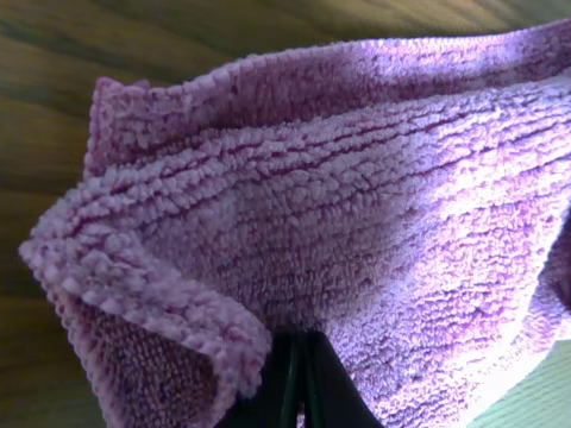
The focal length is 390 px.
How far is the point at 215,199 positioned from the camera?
0.071 metres

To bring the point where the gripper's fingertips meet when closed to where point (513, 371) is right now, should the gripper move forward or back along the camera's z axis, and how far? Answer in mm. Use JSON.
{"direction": "forward", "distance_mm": 20}

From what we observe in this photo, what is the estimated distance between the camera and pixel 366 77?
0.087 meters

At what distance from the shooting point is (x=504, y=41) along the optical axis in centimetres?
10.3

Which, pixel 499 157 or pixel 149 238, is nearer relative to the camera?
pixel 149 238

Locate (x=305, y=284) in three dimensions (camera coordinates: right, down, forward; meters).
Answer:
(0.004, 0.015, 0.083)

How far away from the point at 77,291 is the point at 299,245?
4.0 centimetres

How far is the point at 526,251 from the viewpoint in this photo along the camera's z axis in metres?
0.103

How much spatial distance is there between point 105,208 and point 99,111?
1.7 centimetres

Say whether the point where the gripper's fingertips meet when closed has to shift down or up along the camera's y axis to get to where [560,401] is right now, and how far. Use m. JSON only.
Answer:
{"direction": "down", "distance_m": 0.057}

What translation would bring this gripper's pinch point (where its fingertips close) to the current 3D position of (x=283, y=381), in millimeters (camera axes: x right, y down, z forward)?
(-2, -5, -28)

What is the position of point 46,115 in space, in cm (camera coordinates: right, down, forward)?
(-4.2, -1.7, 7.0)

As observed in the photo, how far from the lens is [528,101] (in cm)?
9.1

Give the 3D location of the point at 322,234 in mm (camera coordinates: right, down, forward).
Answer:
(8, 4, 80)

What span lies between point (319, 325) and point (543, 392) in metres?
0.149

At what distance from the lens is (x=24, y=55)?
2.64 inches

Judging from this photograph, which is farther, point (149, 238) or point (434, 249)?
point (434, 249)

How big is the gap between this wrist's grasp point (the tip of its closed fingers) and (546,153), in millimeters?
81

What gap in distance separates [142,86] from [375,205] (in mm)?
51

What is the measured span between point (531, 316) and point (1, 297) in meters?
0.133

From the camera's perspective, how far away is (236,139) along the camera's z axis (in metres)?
0.073

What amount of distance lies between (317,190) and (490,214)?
0.049 meters

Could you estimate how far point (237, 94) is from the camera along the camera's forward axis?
0.075 metres

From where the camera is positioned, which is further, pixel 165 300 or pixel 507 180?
pixel 507 180

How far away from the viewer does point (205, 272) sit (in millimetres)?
75
